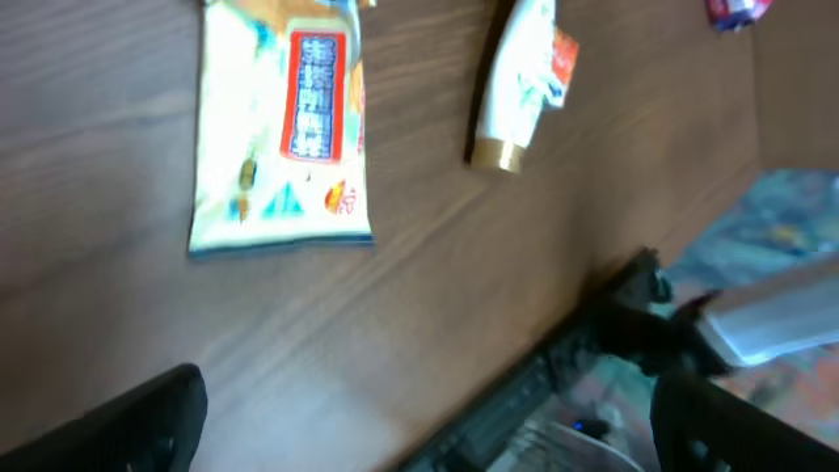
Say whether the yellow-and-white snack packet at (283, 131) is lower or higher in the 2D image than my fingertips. higher
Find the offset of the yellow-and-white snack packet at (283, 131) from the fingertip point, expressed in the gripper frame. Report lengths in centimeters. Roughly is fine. left by 9 cm, up by 1 cm and forward by 22 cm
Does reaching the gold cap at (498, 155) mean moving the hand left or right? right
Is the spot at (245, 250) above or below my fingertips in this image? above
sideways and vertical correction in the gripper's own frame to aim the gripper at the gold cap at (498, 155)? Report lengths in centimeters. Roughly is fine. right by 7 cm and down by 3 cm
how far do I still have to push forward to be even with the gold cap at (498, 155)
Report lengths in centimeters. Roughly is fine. around 31 cm
